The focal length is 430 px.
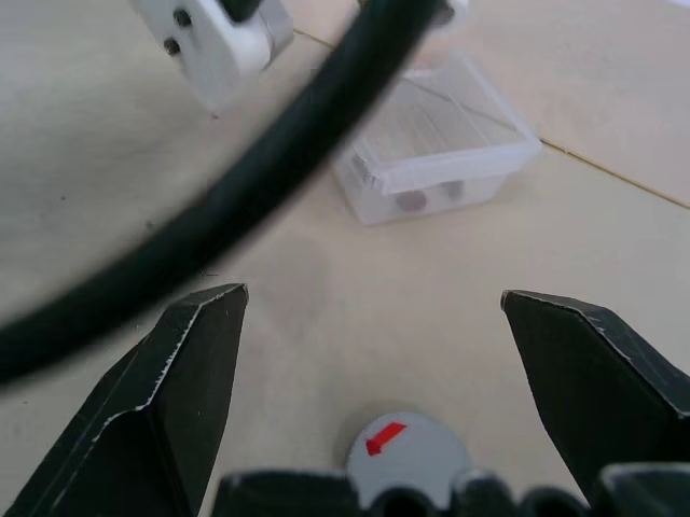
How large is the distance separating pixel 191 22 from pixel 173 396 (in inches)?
4.55

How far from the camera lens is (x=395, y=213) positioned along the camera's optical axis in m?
0.23

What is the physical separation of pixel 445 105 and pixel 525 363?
24.0cm

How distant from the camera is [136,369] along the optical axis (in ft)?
0.20

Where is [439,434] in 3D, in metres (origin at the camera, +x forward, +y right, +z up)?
(0.163, 0.038, -0.067)

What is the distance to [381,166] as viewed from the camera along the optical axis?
20.1 cm

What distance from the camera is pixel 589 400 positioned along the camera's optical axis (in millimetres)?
72

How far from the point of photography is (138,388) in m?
0.06

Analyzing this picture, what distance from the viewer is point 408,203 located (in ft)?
0.74

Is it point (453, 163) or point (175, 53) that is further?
point (453, 163)

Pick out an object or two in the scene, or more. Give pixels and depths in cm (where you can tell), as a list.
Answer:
- lid (408, 457)
- box (437, 144): 26.8 cm

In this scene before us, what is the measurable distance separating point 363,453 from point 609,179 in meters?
0.25

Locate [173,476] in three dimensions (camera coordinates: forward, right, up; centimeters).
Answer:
(6.3, -2.5, -3.3)

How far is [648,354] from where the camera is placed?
0.213 feet

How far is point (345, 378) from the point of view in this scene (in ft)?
0.57

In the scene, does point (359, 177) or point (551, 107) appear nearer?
point (359, 177)

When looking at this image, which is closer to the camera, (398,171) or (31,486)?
(31,486)
